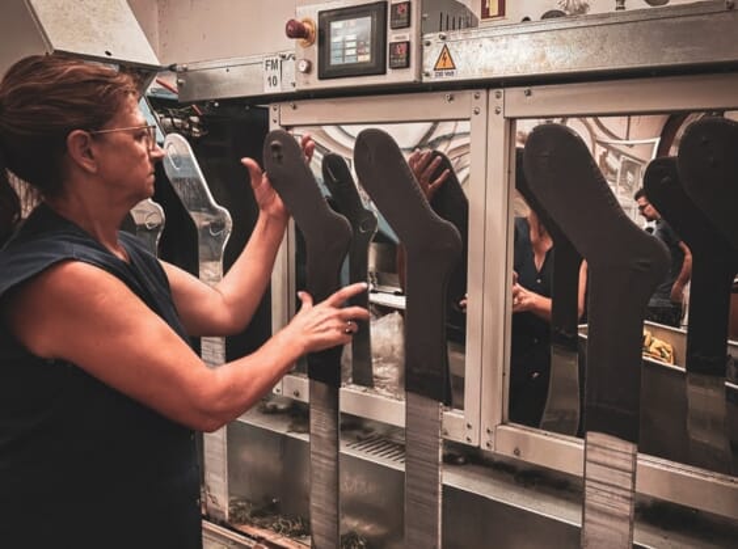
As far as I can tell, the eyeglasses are 2.13 meters from the camera.
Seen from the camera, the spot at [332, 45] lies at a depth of 2.50 meters.
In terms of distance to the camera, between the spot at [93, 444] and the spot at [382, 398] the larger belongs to the spot at [382, 398].
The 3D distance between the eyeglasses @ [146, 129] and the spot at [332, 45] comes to 0.56 meters.
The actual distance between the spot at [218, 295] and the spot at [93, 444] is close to 0.51 meters.
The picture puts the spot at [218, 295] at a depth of 2.45 meters.
